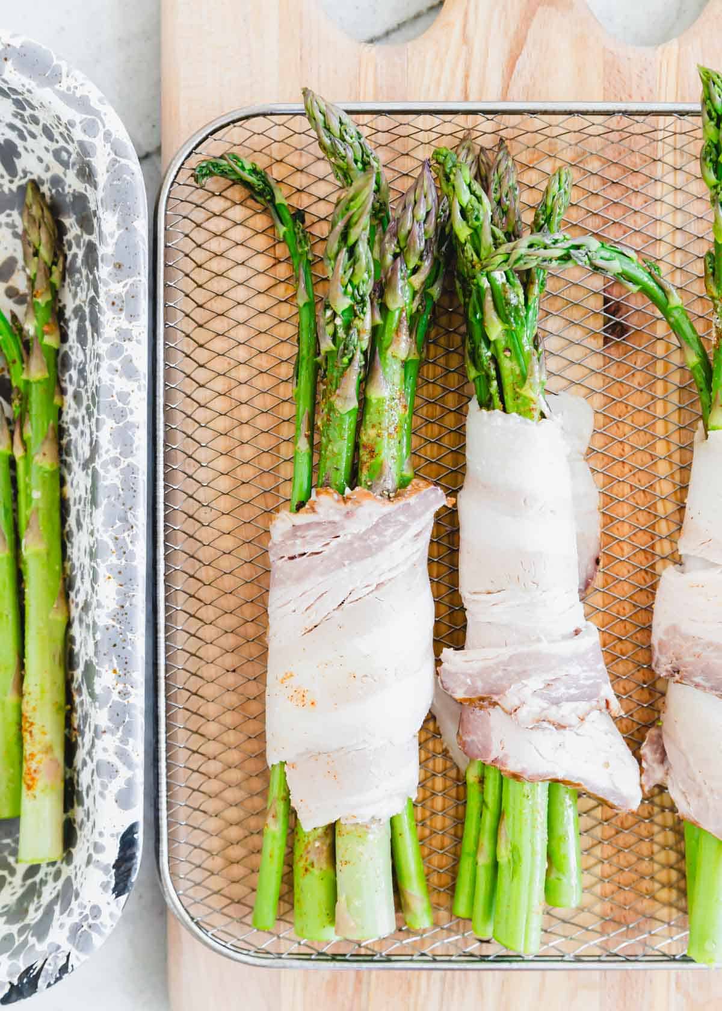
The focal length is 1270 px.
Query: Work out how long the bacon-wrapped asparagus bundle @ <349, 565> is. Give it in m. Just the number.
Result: 0.187
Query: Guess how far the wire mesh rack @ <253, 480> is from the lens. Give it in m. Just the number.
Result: 0.315
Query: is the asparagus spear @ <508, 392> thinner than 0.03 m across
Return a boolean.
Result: True
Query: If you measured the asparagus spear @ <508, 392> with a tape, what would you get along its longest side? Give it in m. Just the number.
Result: 0.188
